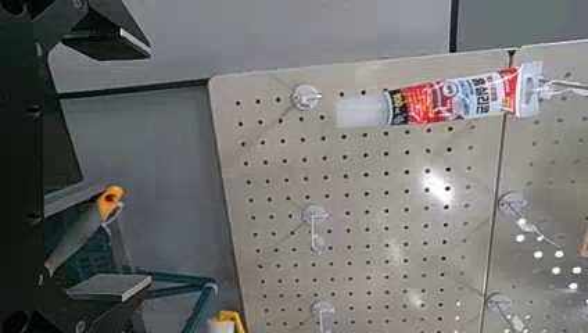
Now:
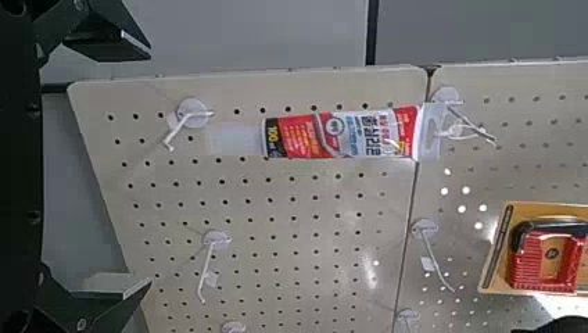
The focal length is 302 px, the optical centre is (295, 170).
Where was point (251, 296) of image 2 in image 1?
[342, 274]
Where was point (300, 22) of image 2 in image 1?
[393, 20]
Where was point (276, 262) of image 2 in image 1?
[368, 238]
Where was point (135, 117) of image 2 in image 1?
[257, 102]
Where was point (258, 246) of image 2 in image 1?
[352, 221]
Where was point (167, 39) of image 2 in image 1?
[284, 40]
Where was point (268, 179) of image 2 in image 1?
[365, 155]
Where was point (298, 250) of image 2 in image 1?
[389, 225]
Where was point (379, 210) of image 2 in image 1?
[467, 183]
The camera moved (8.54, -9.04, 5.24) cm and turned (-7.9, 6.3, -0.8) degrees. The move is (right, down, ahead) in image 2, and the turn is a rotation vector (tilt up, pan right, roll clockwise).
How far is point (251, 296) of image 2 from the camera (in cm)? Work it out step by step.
Same point in image 1: (342, 274)
Lens distortion: small
Corrected for the turn = (342, 274) rotated by (7.9, -6.3, 0.8) degrees = (306, 229)
Disparity in y = 229 − 296 = -67 px
Pixels from centre = 229 − 170 = 59 px
Depth = (focal length × move down − pixels from centre × move ahead) ÷ disparity = (302 × (-9.04) − 59 × 5.24) ÷ (-67) = (-2730.08 − 309.16) ÷ (-67) = -3039.24 ÷ (-67) = 45.4 cm
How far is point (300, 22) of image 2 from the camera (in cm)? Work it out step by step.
Same point in image 1: (393, 20)
Lens distortion: small
Corrected for the turn = (393, 20) rotated by (7.9, -6.3, 0.8) degrees = (366, -29)
Disparity in x = 366 − 300 = 66 px
Pixels from centre = 366 − 295 = 71 px
Depth = (focal length × move right − pixels from centre × move ahead) ÷ disparity = (302 × 8.54 − 71 × 5.24) ÷ 66 = (2579.08 − 372.04) ÷ 66 = 2207.04 ÷ 66 = 33.4 cm
